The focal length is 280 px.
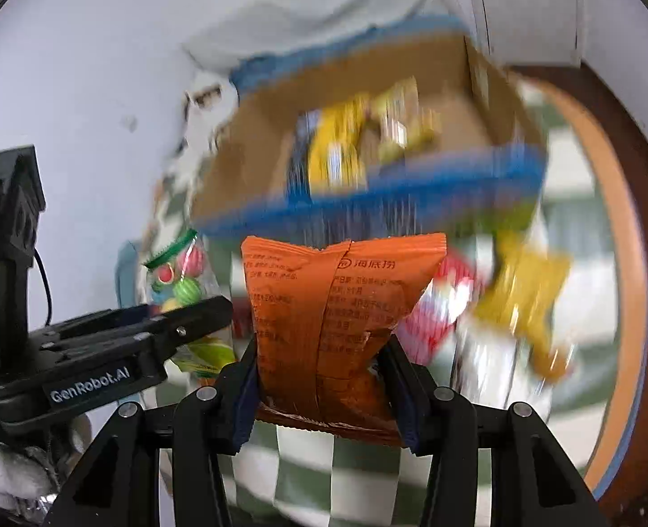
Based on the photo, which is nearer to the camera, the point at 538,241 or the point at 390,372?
the point at 390,372

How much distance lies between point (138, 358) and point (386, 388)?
11.0cm

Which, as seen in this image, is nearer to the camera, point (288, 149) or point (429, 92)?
point (429, 92)

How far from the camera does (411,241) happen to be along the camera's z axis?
8.1 centimetres

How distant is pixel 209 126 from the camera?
1081 mm

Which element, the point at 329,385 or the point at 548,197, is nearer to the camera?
the point at 329,385

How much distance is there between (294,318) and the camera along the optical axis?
0.273 feet

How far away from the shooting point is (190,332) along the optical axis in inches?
5.25

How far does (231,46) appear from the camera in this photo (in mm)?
1157

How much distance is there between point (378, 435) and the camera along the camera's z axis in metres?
0.090

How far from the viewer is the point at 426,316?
0.711 ft

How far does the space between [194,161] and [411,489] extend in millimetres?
1255

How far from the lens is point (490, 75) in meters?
0.191

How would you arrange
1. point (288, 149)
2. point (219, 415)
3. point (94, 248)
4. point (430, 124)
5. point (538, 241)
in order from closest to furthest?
1. point (219, 415)
2. point (538, 241)
3. point (430, 124)
4. point (288, 149)
5. point (94, 248)

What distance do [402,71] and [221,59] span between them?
1494 millimetres

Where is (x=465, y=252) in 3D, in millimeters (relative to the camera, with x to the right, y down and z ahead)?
(124, -10, 222)

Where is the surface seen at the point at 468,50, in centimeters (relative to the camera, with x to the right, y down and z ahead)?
(17.8, -26.2, 23.1)

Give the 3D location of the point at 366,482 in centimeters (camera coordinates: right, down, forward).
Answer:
(4.3, 21.4, 20.8)

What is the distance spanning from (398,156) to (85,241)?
1027 millimetres

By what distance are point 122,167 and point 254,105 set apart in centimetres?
88.5

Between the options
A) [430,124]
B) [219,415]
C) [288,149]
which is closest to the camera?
[219,415]

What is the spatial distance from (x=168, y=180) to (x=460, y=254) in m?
1.207

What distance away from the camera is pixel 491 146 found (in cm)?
24.7
